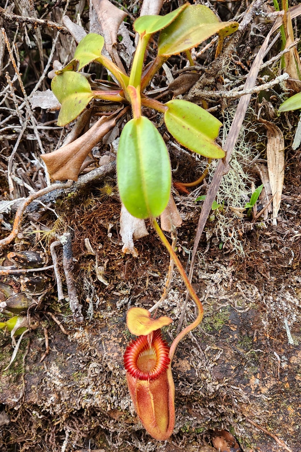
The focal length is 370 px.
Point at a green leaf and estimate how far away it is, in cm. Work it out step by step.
Position in the image: (143, 169)
Endpoints: (138, 118), (146, 217)
Span in the image = √((146 − 138)² + (217 − 118)²) = 99 px
Actual span ≈ 8.2 cm
Distance from the camera = focal length × actual span ÷ span in the image = 370 × 8.2 ÷ 99 = 30.6 cm
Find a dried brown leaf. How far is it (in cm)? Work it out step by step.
Position in the image: (275, 163)
Endpoints: (273, 124), (276, 223)
Span in the image = √((276 − 273)² + (223 − 124)²) = 99 px
Actual span ≈ 11.6 cm
Distance from the camera = focal length × actual span ÷ span in the image = 370 × 11.6 ÷ 99 = 43.4 cm
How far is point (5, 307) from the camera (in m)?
0.408
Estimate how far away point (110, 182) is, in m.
0.434
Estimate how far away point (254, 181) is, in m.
0.446
